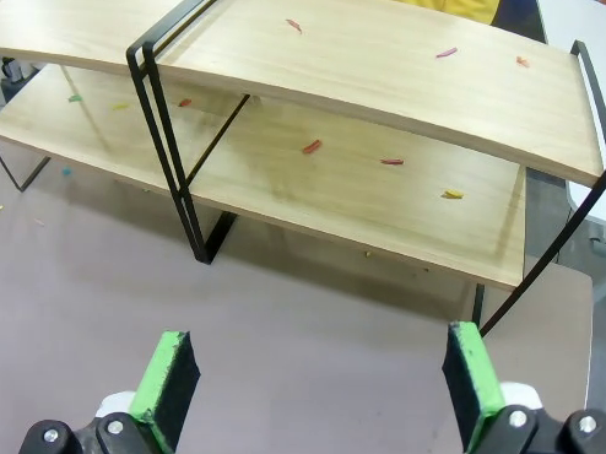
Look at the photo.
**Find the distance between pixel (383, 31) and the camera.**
15.6 in.

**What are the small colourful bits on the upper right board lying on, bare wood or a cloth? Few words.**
On the bare wood

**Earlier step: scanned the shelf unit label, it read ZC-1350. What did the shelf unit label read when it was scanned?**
The shelf unit label read ZC-1350.

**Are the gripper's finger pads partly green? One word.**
Yes

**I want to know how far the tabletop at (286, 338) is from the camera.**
22.8 in.

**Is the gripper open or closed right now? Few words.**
Open, fingers apart

